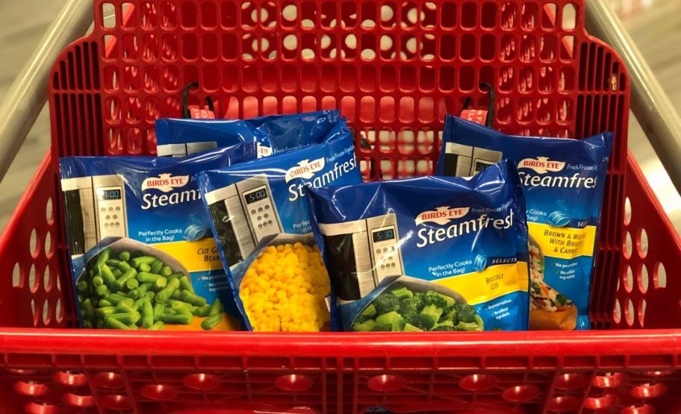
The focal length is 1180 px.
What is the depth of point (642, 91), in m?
1.220
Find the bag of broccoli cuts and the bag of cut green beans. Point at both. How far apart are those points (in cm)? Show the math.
Bag of broccoli cuts: pixel (427, 253), depth: about 110.0 cm
Bag of cut green beans: pixel (146, 242), depth: about 115.4 cm
Gap in the image plane: about 27.1 cm
Depth gap = 115.4 - 110.0 = 5.4 cm
Straight-line distance = sqrt(gap in the image plane^2 + depth gap^2) = sqrt(27.1^2 + 5.4^2) = 27.6 cm
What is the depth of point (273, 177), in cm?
112.9
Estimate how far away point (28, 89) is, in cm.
120.1
